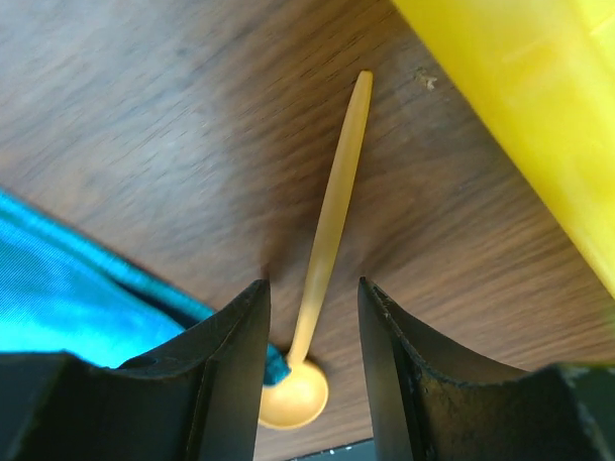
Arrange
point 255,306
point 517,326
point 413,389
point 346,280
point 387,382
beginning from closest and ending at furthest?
point 413,389 < point 387,382 < point 255,306 < point 346,280 < point 517,326

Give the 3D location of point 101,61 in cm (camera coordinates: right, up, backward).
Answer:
(-5.1, 4.2, -10.0)

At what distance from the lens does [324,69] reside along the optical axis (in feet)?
0.33

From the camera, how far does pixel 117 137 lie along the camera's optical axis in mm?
114

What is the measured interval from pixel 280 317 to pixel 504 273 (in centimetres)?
9.3

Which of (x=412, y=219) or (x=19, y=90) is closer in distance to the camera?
(x=19, y=90)

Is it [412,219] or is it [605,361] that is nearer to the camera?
[412,219]

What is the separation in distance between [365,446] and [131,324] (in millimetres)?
189

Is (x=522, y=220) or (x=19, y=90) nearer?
(x=19, y=90)

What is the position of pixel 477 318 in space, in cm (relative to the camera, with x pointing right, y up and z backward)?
(7.5, -3.9, -17.3)

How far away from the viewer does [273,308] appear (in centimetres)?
16.6

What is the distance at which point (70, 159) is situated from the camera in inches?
4.67

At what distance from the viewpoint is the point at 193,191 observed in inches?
4.96

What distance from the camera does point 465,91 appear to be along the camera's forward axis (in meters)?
0.10

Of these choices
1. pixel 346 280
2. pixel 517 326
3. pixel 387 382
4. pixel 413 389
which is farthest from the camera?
pixel 517 326

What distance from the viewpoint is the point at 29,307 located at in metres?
0.16

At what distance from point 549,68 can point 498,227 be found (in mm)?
58

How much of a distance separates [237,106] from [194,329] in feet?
0.19

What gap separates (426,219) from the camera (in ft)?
0.44

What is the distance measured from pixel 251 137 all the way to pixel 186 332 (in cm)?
5.6

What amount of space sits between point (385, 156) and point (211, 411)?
8.4cm

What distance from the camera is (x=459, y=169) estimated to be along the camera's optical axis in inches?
4.78

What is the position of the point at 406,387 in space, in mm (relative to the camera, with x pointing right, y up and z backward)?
(18, -28, -69)
